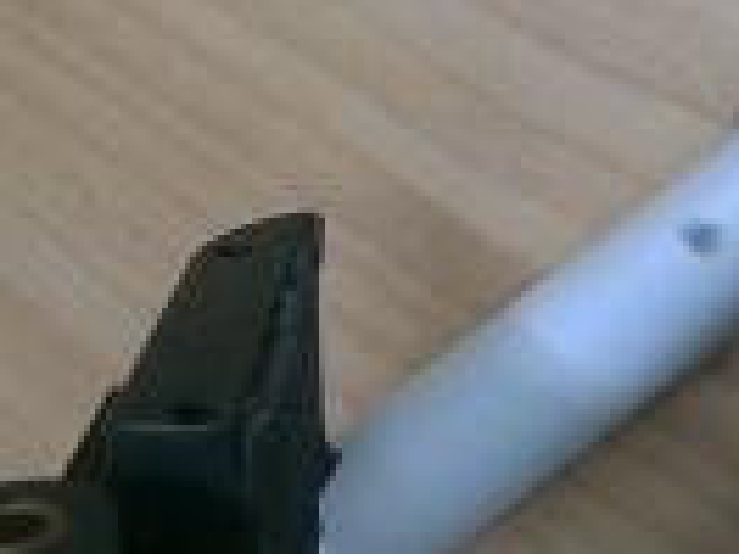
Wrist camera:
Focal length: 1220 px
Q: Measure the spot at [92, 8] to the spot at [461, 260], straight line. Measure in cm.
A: Estimated: 5.0 centimeters.
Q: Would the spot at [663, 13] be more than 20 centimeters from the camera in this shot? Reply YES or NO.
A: NO
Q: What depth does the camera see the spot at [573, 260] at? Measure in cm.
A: It's 11.7 centimeters away.
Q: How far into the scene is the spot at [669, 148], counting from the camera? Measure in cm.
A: The depth is 11.9 centimeters.
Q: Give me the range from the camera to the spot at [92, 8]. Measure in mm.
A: I'd estimate 135 millimeters.
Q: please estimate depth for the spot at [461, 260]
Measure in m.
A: Roughly 0.122 meters.
